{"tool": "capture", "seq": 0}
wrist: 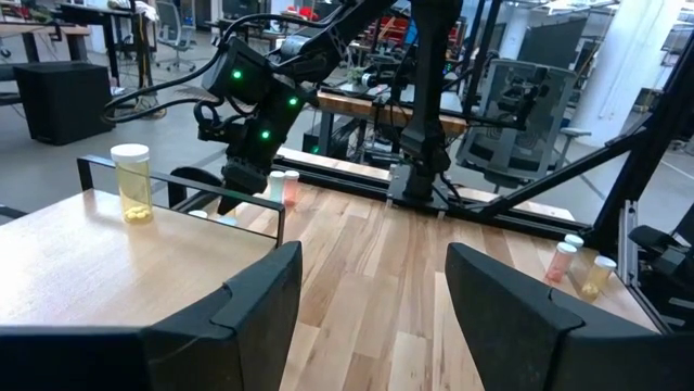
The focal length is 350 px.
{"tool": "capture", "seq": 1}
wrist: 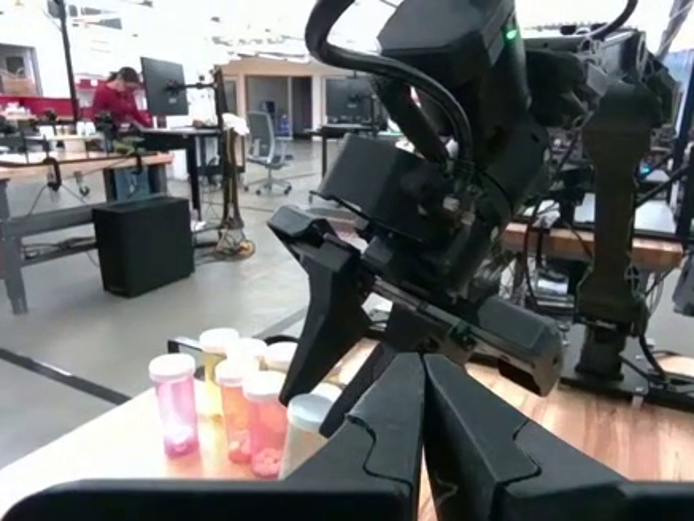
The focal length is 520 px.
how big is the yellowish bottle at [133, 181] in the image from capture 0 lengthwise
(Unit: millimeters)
64mm
